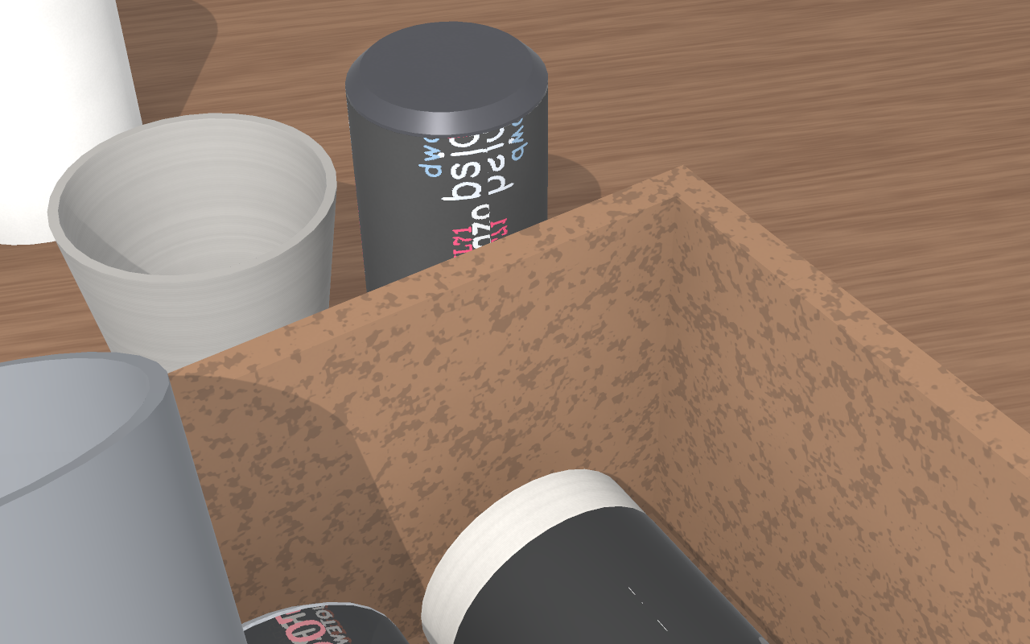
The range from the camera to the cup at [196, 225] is 46.2 cm.
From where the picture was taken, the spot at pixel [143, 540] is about 20.1 cm away.
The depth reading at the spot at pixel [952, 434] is 29.3 cm.
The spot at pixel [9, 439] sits 25.7 cm from the camera.
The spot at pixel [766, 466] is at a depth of 36.1 cm.
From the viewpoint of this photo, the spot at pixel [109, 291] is 39.3 cm away.
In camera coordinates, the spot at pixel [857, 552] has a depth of 34.0 cm.
